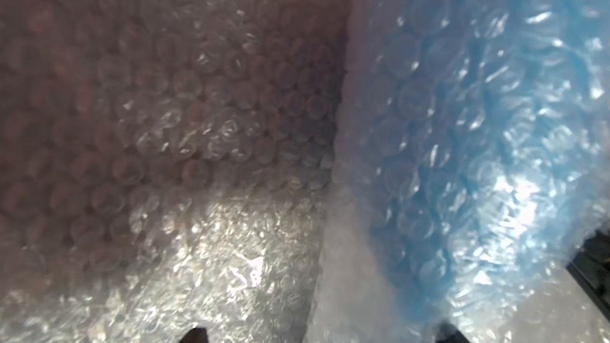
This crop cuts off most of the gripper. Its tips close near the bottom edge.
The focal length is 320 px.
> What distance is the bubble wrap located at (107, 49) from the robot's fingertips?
104 mm.
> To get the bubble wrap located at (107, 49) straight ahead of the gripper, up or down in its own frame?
Up.
